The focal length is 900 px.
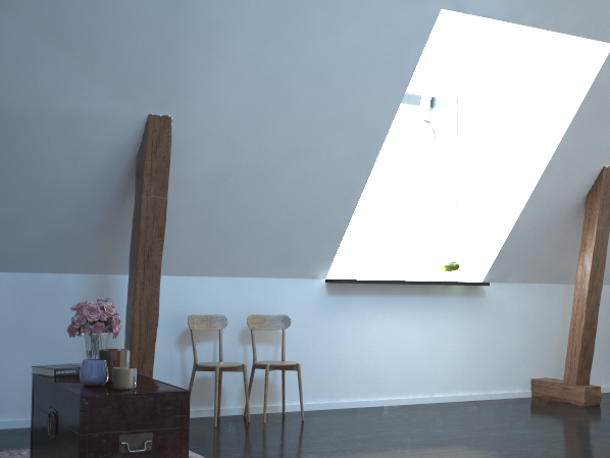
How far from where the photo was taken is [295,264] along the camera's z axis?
21.0 ft

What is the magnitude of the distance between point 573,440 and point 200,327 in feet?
8.17

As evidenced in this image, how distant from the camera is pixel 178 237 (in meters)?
5.89

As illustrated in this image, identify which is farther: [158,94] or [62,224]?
[62,224]

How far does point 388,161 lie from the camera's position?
2334cm

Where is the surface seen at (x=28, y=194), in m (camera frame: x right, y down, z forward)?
(-1.59, -0.20, 5.31)

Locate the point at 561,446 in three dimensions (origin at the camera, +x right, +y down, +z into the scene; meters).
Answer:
(1.49, 1.26, 5.14)

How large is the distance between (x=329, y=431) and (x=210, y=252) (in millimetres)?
1440

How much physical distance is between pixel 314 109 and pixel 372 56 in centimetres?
48

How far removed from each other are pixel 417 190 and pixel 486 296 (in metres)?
16.4

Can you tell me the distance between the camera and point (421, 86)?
7.30 meters

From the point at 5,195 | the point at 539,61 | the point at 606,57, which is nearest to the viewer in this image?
the point at 5,195

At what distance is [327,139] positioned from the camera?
5.80 m

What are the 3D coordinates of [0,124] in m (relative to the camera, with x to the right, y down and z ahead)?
(-1.64, -0.56, 4.98)

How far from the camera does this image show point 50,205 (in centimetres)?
541

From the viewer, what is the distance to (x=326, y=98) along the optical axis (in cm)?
559

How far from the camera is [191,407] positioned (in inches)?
240

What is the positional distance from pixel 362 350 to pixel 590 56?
267 cm

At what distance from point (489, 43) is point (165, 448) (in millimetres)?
3872

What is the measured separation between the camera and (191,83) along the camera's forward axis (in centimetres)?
521

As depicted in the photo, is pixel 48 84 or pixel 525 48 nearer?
pixel 48 84

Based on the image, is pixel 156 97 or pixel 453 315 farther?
pixel 453 315

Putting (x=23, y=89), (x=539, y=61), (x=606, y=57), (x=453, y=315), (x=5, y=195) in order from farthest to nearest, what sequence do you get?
(x=453, y=315) → (x=539, y=61) → (x=606, y=57) → (x=5, y=195) → (x=23, y=89)
